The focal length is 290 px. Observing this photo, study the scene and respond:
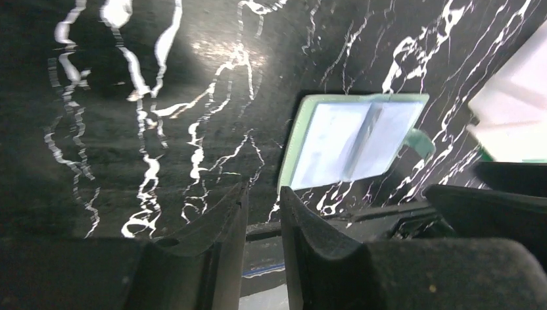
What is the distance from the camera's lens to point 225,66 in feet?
0.60

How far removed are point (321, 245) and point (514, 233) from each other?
16.4 centimetres

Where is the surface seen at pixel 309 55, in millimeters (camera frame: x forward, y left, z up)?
(207, -26, 72)

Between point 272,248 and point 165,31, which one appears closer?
point 165,31

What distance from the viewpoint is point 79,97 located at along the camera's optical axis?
156mm

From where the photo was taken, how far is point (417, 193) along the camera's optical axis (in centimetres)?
44.4

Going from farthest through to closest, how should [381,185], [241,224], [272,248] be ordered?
[381,185] > [272,248] > [241,224]

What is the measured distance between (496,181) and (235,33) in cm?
24.5

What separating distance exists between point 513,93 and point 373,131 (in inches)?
6.86

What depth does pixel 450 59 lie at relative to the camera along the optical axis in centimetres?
28.1

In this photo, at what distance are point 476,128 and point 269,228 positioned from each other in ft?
0.87

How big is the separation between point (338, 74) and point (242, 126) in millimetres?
88

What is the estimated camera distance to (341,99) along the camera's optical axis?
9.51 inches

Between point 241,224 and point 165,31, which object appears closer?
point 241,224

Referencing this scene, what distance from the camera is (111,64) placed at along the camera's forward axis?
0.504 ft

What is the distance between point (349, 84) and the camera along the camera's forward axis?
0.24m

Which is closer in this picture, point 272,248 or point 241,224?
point 241,224

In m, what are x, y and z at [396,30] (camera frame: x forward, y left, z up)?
(0.229, -0.098, 0.100)

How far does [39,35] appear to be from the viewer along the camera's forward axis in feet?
0.43

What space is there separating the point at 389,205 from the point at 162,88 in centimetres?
36.8

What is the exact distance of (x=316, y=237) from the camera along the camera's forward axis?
80mm

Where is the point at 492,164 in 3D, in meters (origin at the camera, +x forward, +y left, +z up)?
(0.247, -0.189, -0.008)

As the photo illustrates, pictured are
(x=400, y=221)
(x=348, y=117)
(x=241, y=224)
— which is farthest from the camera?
(x=400, y=221)
